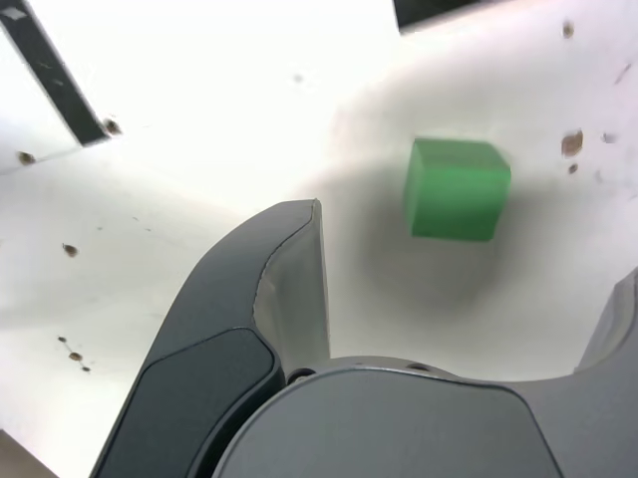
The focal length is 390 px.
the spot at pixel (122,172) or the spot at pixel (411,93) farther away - The spot at pixel (122,172)
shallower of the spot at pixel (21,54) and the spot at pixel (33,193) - The spot at pixel (21,54)
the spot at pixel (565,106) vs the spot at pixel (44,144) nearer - The spot at pixel (565,106)
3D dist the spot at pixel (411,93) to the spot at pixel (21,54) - 205 millimetres
